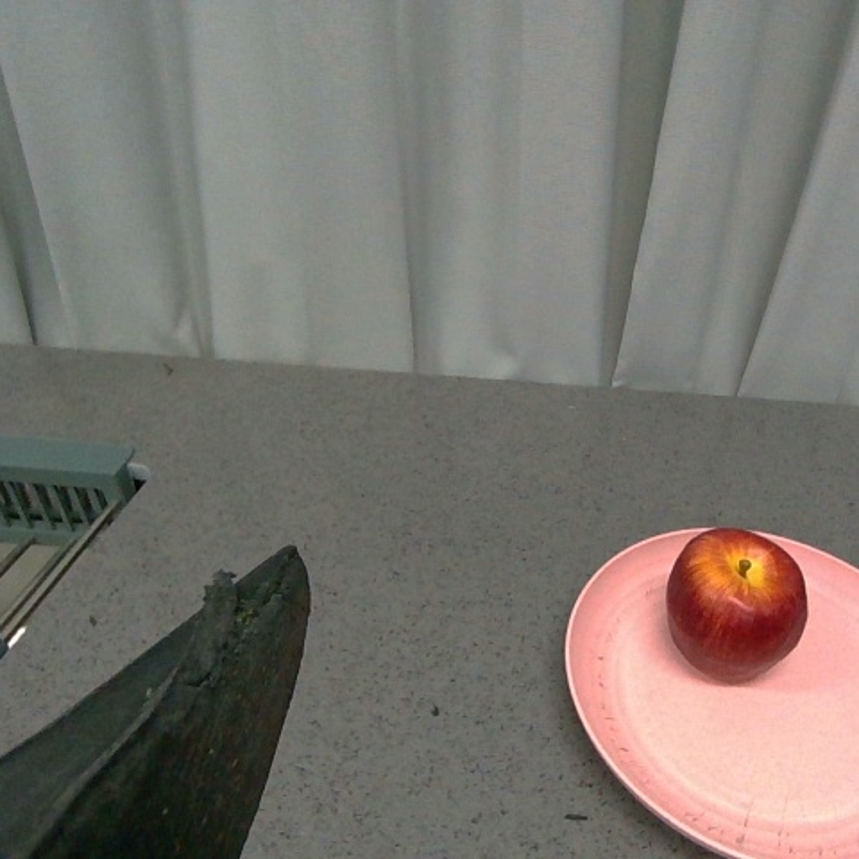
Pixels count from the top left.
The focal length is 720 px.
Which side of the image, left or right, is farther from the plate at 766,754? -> left
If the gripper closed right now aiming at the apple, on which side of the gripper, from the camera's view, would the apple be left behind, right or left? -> right
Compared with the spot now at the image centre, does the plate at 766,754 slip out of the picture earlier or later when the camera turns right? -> later
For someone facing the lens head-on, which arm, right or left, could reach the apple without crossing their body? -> left
